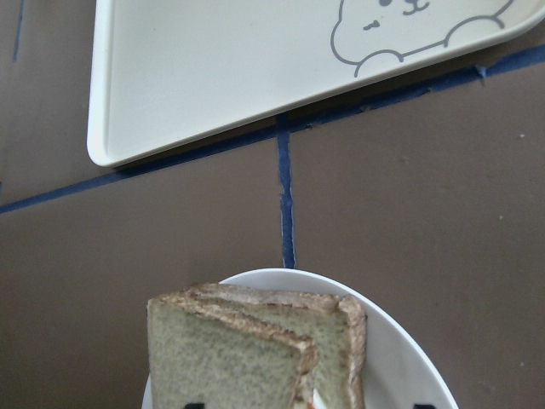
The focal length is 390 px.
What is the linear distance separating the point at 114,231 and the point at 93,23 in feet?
0.856

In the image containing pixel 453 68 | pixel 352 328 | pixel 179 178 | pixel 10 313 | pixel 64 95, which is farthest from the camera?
pixel 64 95

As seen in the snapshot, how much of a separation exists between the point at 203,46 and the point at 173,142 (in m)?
0.095

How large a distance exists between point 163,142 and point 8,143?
296 mm

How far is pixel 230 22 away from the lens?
0.335m

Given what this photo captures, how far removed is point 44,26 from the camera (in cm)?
51.6

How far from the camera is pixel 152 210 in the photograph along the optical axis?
339 millimetres

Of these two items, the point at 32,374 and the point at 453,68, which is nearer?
the point at 453,68

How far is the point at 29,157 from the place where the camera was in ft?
1.529

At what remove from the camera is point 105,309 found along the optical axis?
0.345 meters

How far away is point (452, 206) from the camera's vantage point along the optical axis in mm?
217

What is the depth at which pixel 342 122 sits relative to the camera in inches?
10.30

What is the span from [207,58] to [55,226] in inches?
9.29

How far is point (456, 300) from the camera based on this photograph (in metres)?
0.207

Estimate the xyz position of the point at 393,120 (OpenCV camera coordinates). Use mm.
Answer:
(75, -51, 244)

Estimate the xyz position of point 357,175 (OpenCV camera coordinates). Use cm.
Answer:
(5.3, -1.8, 24.9)

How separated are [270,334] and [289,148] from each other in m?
0.150

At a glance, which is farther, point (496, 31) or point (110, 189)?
point (110, 189)

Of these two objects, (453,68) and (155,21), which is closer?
(453,68)

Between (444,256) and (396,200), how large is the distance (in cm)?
4.1

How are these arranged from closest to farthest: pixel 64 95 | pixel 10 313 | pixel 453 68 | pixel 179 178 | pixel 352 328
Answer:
pixel 352 328
pixel 453 68
pixel 179 178
pixel 10 313
pixel 64 95

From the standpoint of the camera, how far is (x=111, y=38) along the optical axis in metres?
0.422

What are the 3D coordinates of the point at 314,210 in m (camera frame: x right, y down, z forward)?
(0.027, 0.005, 0.259)
